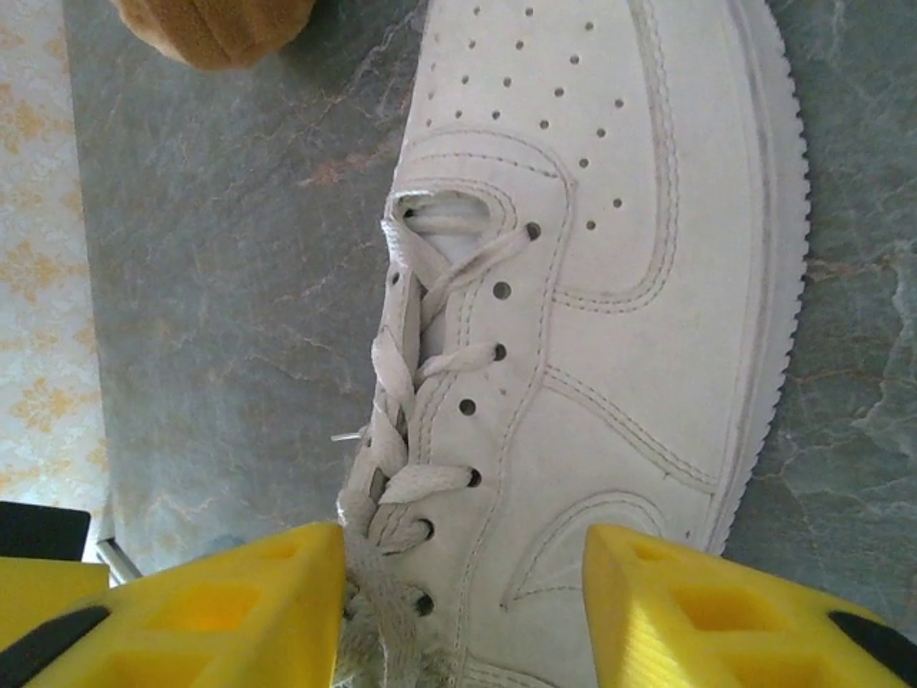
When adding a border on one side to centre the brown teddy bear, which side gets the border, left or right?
left
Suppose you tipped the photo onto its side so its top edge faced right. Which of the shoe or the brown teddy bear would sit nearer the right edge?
the brown teddy bear
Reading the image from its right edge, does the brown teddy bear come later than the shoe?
yes
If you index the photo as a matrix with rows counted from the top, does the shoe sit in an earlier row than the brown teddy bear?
no
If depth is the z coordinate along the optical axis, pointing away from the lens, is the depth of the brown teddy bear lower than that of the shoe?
no
